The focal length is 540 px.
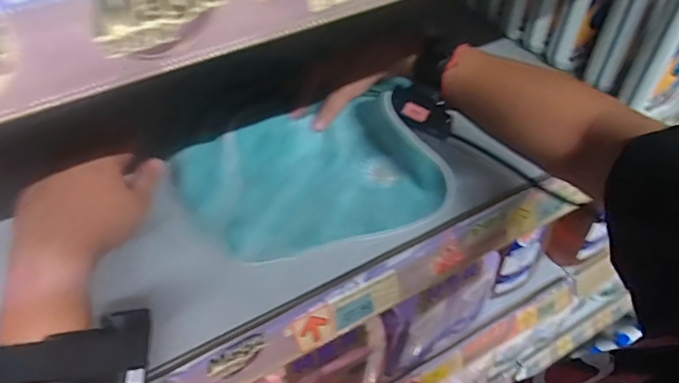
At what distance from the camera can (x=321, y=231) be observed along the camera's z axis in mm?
532

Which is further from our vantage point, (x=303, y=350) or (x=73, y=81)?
(x=303, y=350)

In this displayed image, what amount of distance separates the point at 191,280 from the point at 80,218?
160 millimetres

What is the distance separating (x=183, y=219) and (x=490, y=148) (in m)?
0.301

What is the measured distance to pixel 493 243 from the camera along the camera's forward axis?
0.563 m

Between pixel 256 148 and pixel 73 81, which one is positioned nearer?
pixel 73 81

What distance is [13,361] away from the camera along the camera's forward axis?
11.67 inches

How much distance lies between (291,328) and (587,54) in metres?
0.517

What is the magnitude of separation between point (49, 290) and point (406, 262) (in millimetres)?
308

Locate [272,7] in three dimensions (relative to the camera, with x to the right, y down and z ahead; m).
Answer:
(-0.030, -0.083, 0.237)

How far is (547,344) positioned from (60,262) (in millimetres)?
1073

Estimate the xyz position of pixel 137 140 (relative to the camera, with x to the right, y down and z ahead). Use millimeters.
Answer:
(-226, -57, 588)

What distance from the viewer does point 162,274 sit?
48.1 centimetres

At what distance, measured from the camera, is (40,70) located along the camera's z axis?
7.93 inches

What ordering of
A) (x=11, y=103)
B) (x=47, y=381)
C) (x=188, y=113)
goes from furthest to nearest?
(x=188, y=113) > (x=47, y=381) > (x=11, y=103)

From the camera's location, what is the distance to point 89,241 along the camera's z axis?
33.8 centimetres

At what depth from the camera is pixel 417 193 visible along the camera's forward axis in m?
0.545

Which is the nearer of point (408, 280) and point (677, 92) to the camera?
point (408, 280)

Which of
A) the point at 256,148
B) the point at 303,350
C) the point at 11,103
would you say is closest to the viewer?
the point at 11,103

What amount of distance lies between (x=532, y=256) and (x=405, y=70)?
0.391 meters

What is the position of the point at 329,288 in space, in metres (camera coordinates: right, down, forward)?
(-0.009, 0.085, 0.479)

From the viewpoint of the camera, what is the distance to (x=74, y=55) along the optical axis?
8.04 inches

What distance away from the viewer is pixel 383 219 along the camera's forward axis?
1.758 ft
